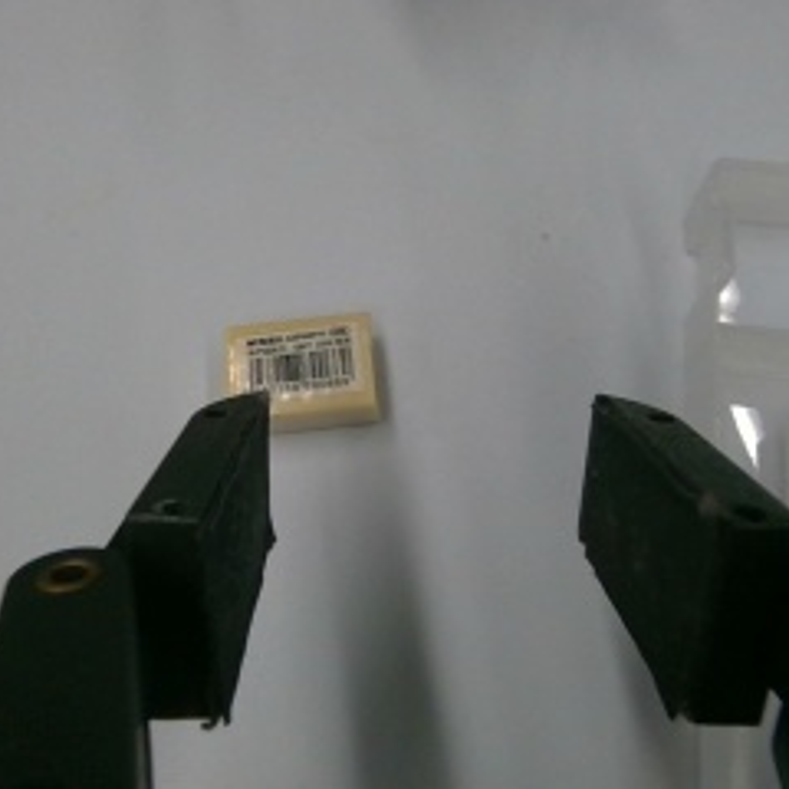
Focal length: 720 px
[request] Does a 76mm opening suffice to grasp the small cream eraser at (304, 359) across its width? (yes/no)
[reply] Yes
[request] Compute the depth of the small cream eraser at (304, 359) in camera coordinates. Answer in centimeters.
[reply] The depth is 15.5cm.
